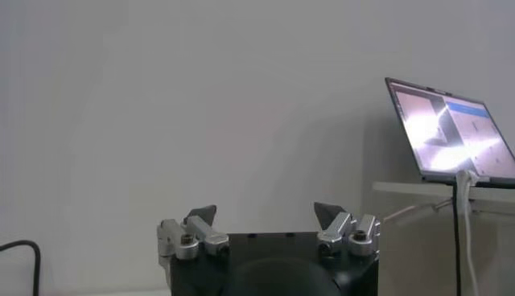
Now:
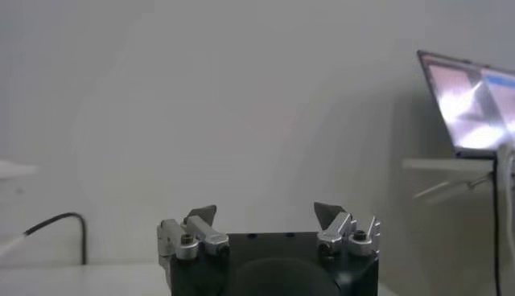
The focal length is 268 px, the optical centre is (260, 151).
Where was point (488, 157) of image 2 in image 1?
[449, 182]
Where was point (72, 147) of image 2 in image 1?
[30, 170]
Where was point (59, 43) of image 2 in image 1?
[23, 61]
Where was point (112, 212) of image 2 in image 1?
[72, 240]
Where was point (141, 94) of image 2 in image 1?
[110, 115]
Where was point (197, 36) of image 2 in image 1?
[171, 59]
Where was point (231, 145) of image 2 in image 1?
[203, 168]
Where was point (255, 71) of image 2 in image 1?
[229, 94]
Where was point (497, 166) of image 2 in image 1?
[457, 192]
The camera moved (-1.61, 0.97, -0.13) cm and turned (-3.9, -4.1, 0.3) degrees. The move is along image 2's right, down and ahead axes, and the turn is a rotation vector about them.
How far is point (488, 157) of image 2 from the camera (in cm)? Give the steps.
Match in image 1: (449, 182)
Lens distortion: small
Corrected for the turn = (449, 182) rotated by (3.9, 4.1, -0.3) degrees = (478, 164)
Parallax in x = 478 - 488 = -10 px
Pixels from centre = 478 - 260 = 218 px
Depth = (focal length · move right - pixels from centre · move ahead) / parallax = (268 · (-1.61) - 218 · (-0.13)) / (-10) = (-431.48 - (-28.34)) / (-10) = -403.14 / (-10) = 40.3 cm
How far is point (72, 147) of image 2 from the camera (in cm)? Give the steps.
Match in image 1: (30, 170)
Lens distortion: small
Corrected for the turn = (30, 170) rotated by (3.9, 4.1, -0.3) degrees = (62, 152)
Parallax in x = 62 - 72 = -10 px
Pixels from centre = 62 - 260 = -198 px
Depth = (focal length · move right - pixels from centre · move ahead) / parallax = (268 · (-1.61) - (-198) · (-0.13)) / (-10) = (-431.48 - 25.74) / (-10) = -457.22 / (-10) = 45.7 cm
